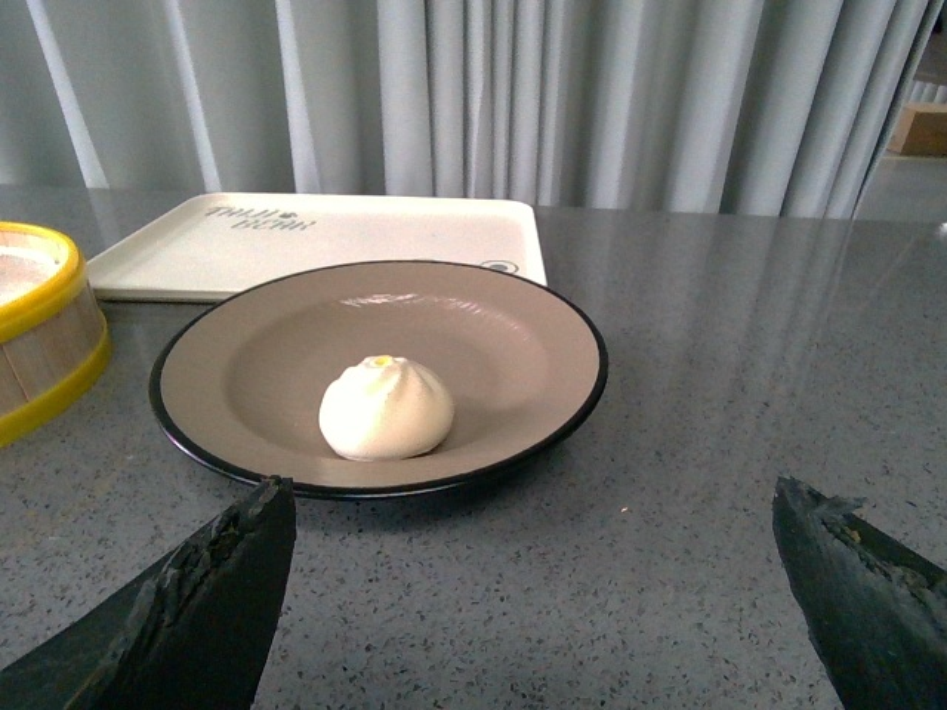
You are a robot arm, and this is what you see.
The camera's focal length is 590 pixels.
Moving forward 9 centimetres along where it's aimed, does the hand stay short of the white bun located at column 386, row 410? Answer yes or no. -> yes
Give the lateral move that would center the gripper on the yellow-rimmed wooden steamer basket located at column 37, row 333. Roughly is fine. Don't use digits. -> left twenty-four centimetres
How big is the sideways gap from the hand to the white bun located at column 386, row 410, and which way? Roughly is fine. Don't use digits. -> left four centimetres
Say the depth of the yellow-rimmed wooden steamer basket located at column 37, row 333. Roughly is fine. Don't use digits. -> thirty-one centimetres
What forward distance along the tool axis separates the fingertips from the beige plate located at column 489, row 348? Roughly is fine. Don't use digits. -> twenty-four centimetres
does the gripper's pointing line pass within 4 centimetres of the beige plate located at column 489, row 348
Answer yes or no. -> no
